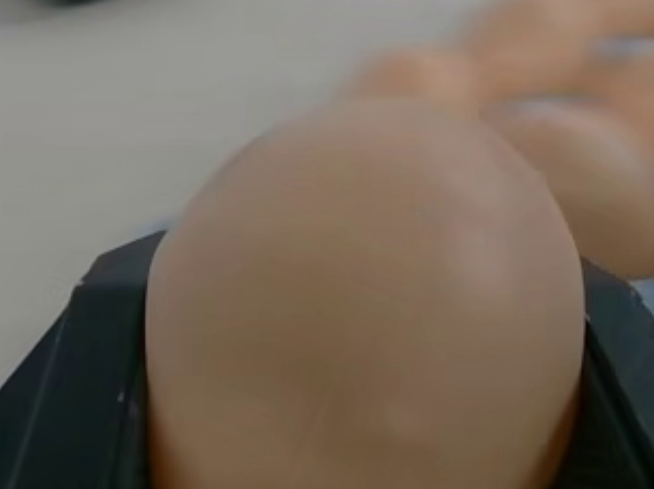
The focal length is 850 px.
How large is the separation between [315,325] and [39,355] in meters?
0.023

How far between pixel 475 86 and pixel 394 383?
0.554 feet

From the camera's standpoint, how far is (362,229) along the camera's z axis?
66 mm

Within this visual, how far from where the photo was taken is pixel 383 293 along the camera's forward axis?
6.5cm

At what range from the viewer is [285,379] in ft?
0.213

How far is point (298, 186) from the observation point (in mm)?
68

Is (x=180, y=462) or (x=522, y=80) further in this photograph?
(x=522, y=80)

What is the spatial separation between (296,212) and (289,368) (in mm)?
12

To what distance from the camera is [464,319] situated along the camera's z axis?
6.5 cm

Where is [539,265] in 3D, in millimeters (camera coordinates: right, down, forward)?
(17, 2, 70)

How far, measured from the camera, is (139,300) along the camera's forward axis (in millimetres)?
73

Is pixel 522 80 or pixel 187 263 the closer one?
pixel 187 263

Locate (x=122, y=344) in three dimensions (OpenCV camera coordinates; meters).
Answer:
(-0.017, 0.008, 0.068)

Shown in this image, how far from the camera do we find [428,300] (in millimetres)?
65

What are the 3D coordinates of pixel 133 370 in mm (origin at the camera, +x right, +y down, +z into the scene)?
(-16, 10, 67)

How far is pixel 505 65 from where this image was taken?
22.6 cm

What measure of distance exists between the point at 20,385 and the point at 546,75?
18.5 centimetres

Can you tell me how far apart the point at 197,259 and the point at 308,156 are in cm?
1.2

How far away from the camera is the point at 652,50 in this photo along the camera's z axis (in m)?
0.203
